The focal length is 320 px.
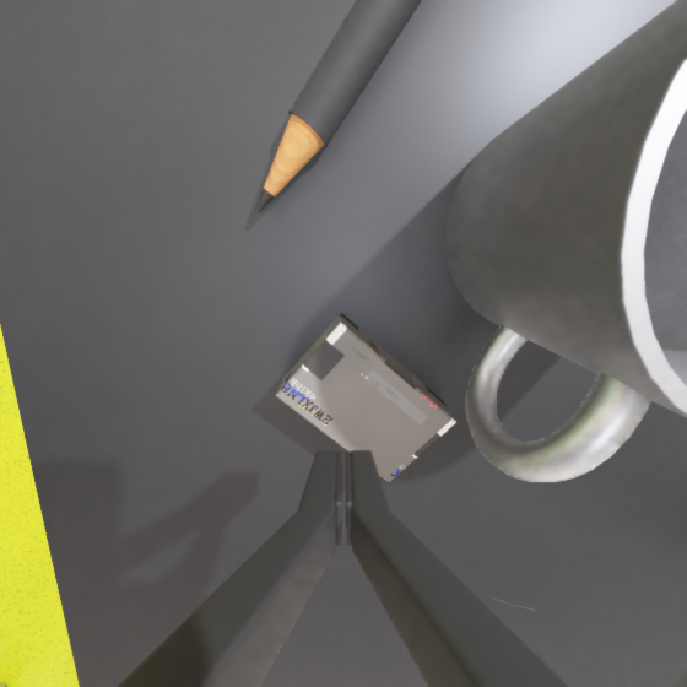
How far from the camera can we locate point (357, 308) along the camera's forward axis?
0.434 ft

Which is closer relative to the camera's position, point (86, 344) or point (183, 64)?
point (183, 64)

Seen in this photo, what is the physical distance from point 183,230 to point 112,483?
13.2 centimetres

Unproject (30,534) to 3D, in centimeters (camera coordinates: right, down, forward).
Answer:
(-137.7, 83.8, 138.5)

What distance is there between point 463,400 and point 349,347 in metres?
0.064

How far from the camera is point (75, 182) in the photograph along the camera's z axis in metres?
0.119

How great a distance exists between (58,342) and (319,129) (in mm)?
140

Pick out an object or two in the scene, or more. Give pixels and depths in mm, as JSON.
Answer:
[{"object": "mug", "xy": [583, 249], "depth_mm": 53}, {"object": "box", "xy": [364, 399], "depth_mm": 122}, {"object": "marker", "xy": [336, 85], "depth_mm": 97}]

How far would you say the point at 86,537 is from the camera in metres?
0.168

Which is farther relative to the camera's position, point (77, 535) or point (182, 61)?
point (77, 535)

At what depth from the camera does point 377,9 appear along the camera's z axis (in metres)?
0.091

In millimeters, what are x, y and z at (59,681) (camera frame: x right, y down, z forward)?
(-1502, 1788, 1668)

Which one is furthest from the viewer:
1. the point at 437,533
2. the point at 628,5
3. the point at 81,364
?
the point at 437,533

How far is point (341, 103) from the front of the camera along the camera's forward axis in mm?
100

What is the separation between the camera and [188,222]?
0.123 m

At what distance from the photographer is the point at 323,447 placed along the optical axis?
0.151 meters

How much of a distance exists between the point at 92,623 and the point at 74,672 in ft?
8.123

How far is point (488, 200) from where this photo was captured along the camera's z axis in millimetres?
87
